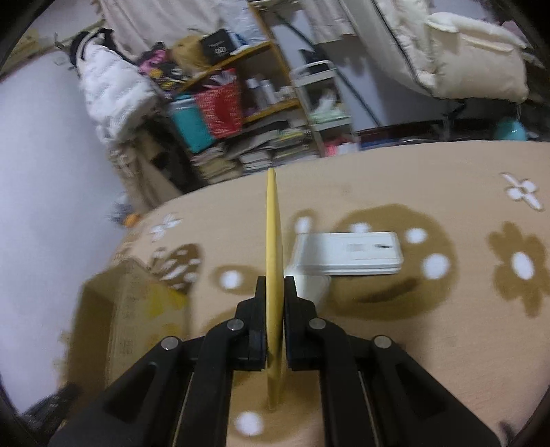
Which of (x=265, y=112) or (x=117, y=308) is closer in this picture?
(x=117, y=308)

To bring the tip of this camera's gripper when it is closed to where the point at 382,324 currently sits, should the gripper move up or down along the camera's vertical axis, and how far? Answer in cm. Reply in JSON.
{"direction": "down", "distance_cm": 5.2}

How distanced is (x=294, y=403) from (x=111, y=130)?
109.2 cm

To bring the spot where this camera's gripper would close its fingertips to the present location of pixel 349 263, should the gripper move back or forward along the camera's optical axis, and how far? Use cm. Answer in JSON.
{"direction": "forward", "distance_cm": 6.1}

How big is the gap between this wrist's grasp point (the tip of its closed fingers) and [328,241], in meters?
0.112

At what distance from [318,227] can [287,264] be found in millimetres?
63

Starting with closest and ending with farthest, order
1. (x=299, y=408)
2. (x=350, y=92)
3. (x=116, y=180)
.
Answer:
(x=299, y=408) → (x=350, y=92) → (x=116, y=180)

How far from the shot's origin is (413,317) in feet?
0.489

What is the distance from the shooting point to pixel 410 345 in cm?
13.5

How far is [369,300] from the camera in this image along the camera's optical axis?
0.603ft

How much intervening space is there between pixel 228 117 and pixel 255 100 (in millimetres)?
195

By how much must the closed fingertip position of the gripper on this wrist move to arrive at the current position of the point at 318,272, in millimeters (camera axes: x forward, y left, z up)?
(72, -43, -6)

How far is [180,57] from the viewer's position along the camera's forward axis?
2.431 feet

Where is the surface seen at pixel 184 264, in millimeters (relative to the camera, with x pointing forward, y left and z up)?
(328, 149, -60)

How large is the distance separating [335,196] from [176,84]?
1.059m

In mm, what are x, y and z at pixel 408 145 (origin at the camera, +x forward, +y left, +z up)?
(331, -263, 162)

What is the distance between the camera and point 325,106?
85.4 centimetres

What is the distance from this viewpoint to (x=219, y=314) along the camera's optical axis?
0.240 meters

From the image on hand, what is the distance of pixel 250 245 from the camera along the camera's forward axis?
30.1 centimetres

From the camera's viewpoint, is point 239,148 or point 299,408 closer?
point 299,408

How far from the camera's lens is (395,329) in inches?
5.98

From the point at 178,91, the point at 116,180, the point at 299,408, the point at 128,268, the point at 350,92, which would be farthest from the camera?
the point at 116,180

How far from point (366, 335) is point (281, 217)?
0.671 ft

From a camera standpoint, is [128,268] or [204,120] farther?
[204,120]

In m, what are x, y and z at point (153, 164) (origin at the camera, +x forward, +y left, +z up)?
(1.066, 0.712, 0.378)

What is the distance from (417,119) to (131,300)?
1504 mm

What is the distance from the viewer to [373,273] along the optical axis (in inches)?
7.34
